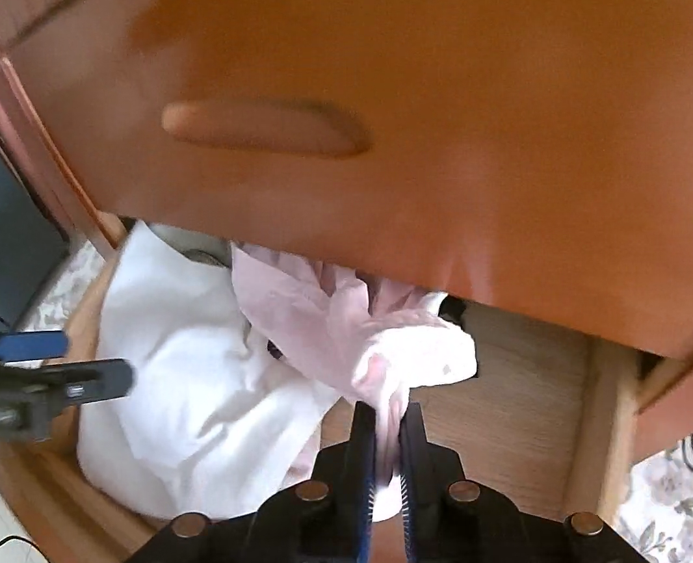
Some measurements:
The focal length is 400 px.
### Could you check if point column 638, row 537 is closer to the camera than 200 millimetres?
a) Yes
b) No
b)

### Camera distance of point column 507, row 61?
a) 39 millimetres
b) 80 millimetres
b)

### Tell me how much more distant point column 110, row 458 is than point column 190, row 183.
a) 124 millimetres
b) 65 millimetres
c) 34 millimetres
c)

